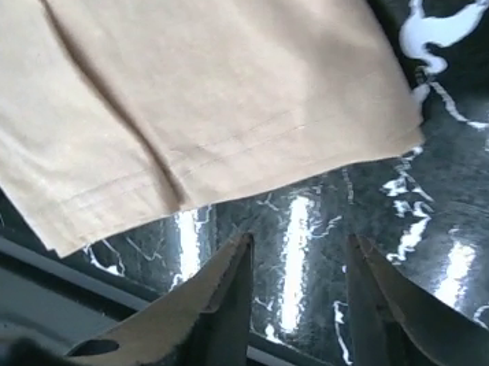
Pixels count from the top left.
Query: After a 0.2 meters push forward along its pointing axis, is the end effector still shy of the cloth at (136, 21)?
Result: No.
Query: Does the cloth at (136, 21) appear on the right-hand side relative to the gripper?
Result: No.
